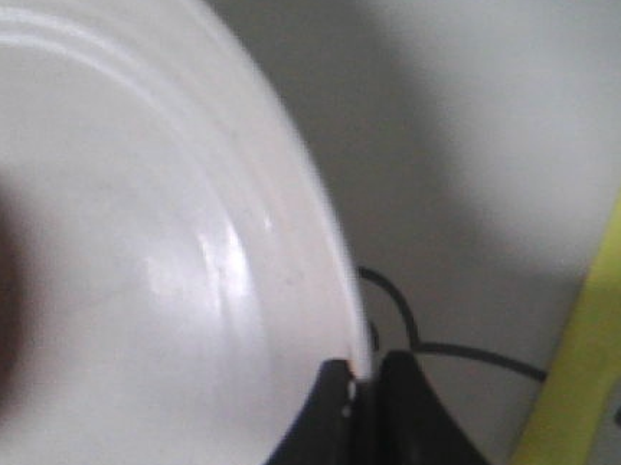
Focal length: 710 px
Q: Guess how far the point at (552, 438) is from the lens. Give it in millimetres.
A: The point at (552, 438) sits about 143 mm away.
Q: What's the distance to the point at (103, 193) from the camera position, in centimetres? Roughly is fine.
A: The camera is 16 cm from the point at (103, 193).
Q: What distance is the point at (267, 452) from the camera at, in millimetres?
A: Looks like 147 mm.
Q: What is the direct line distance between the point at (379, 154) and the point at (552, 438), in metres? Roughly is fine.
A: That's roughly 0.07 m.
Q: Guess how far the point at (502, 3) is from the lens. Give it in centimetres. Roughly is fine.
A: The camera is 16 cm from the point at (502, 3).
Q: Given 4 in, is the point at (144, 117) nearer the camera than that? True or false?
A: False.
